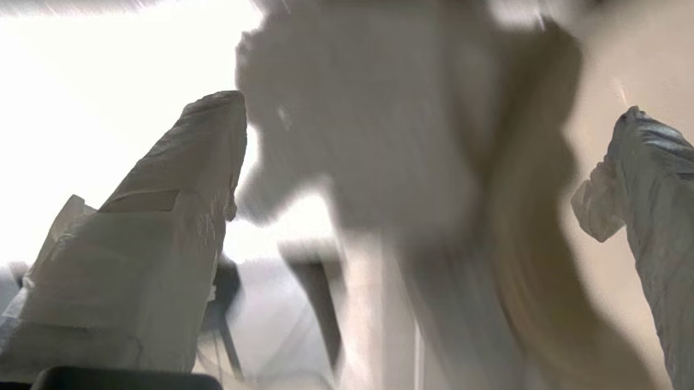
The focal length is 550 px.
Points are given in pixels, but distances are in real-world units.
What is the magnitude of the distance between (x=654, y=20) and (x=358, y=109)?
136mm

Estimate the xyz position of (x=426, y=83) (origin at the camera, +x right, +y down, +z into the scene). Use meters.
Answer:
(0.033, -0.046, 0.223)

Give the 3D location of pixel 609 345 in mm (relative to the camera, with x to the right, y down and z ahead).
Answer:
(128, 73, 266)

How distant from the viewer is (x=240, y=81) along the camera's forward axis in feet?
0.695

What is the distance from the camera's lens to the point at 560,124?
24.0 centimetres

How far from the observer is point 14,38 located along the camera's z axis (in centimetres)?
19.5

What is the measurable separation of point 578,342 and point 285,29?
0.197 metres

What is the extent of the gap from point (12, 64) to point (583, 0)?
0.737 feet

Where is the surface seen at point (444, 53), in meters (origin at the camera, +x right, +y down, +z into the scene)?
(0.040, -0.058, 0.220)

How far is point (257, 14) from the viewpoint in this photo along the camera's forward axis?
0.666 feet

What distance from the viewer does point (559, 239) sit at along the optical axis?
0.834 feet

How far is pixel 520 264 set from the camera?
0.827 ft

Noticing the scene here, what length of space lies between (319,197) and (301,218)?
0.012m

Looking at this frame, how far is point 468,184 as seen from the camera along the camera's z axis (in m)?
0.242

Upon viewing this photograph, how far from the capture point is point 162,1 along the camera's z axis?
7.73 inches

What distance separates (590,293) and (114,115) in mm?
225

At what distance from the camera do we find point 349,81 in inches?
8.56

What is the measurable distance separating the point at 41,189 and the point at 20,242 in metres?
0.025
